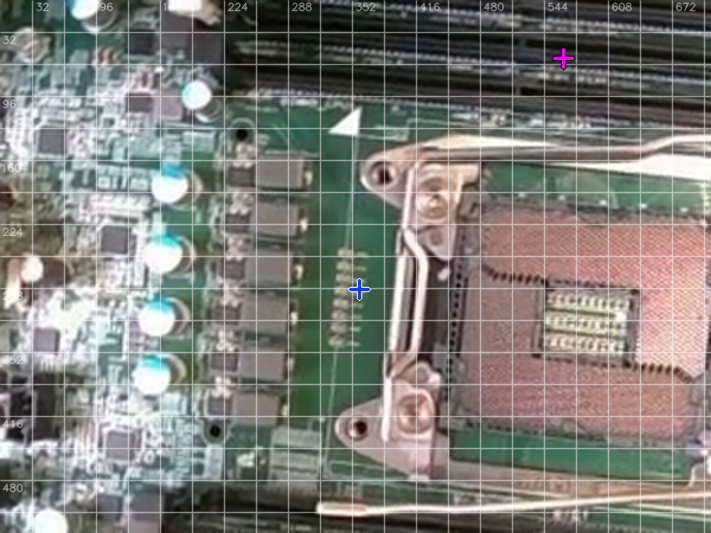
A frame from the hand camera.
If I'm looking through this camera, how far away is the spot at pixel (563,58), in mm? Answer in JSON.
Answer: {"estimate_mm": 203}
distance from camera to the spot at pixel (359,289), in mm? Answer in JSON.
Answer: {"estimate_mm": 210}
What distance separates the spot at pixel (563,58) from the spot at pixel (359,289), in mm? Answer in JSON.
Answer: {"estimate_mm": 65}
